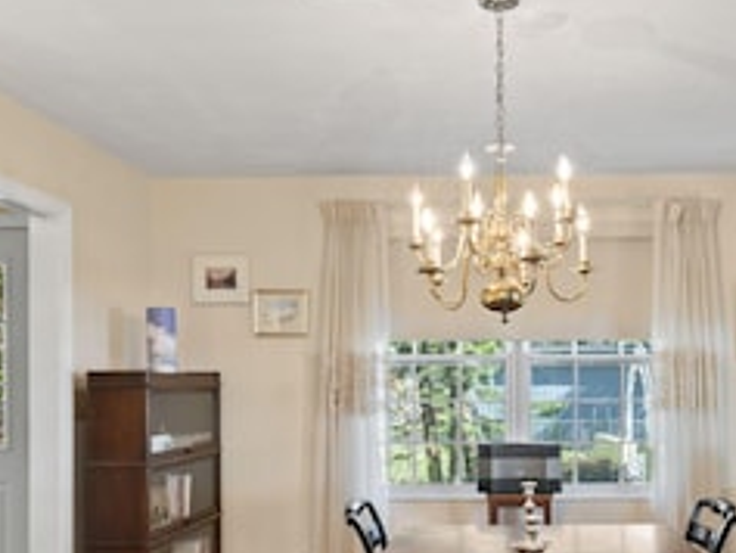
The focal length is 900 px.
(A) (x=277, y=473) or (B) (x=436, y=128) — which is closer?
(B) (x=436, y=128)

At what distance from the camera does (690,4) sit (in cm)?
285

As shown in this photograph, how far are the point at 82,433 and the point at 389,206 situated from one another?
2.06m

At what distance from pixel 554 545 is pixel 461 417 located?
7.47ft

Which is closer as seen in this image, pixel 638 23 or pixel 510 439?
pixel 638 23

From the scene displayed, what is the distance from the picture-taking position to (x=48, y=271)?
15.1 feet

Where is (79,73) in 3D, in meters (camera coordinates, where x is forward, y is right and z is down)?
(3.84, -1.08, -0.76)

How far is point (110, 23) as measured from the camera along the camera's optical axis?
10.9 ft

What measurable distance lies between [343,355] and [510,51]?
2377 millimetres

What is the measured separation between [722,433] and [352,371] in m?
2.14

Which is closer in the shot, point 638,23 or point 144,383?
point 638,23

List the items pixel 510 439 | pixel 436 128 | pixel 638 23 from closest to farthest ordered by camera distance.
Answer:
pixel 638 23
pixel 436 128
pixel 510 439

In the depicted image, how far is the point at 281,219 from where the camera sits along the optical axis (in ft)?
18.2

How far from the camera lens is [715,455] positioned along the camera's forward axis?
481cm

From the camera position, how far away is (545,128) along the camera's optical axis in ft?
14.2

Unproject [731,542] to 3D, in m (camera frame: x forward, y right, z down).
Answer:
(4.82, 2.10, 1.53)

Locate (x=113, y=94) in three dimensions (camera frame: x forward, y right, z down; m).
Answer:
(4.11, -1.02, -0.74)

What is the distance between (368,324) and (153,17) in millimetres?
2408

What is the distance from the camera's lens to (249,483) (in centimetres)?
543

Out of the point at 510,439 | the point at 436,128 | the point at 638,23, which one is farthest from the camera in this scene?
the point at 510,439

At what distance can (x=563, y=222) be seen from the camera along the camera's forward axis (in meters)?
2.65

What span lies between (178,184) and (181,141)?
0.88 metres

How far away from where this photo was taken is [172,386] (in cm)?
487
